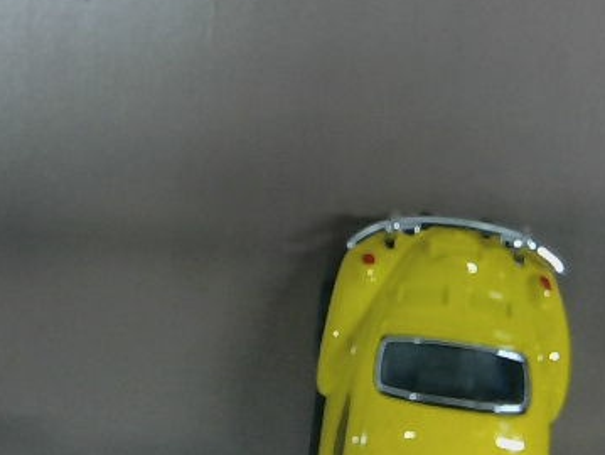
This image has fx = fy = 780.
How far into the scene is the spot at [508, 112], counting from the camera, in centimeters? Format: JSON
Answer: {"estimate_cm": 15.6}
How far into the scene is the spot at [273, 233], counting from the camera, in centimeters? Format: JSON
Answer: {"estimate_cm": 16.6}
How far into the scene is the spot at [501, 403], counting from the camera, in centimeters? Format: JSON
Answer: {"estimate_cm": 13.1}
